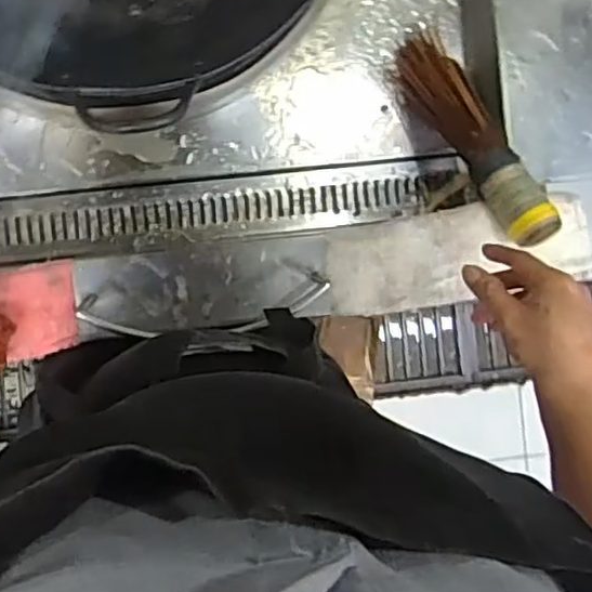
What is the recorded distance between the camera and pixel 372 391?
5.327 feet

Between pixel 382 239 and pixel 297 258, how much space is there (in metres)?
0.089

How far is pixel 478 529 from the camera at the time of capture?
27.9 cm

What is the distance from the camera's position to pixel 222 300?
0.700 m

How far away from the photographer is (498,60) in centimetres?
77.1

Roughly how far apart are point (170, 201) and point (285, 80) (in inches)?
7.37

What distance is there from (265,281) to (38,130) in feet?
0.981

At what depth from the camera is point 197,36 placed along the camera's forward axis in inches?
24.57

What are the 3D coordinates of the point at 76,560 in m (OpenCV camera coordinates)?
(-0.080, 0.094, 0.257)

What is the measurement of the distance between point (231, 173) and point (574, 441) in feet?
1.408

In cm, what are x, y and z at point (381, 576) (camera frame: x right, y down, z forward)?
(2.7, 9.4, 25.4)

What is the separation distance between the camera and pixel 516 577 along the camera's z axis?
0.862ft

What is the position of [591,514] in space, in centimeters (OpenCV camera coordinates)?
(20.2, 14.9, 53.5)

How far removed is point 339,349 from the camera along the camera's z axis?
64.00 inches

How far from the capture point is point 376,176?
0.817m

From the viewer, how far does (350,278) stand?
2.323ft
